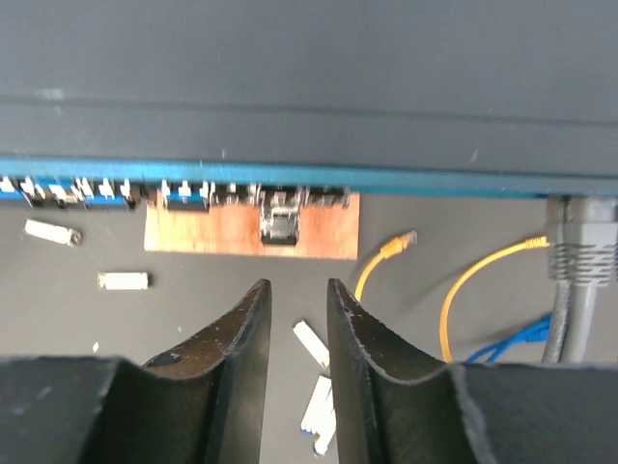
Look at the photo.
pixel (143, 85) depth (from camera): 0.105m
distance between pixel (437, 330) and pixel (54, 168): 0.383m
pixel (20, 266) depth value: 0.398m
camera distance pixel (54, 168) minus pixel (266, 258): -0.297m
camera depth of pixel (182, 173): 0.107m
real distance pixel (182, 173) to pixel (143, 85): 0.027m
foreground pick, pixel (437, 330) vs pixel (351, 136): pixel (351, 136)
